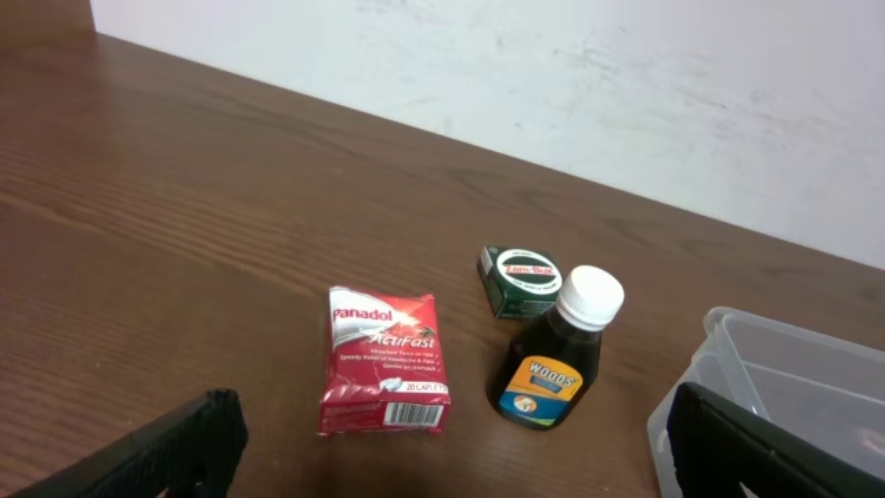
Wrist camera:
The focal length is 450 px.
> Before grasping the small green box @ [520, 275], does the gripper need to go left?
no
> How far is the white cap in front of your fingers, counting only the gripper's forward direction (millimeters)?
121mm
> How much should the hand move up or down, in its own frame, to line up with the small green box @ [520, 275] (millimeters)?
104mm down
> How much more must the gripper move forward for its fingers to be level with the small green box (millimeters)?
243mm
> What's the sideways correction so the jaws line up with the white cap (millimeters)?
73mm to the right
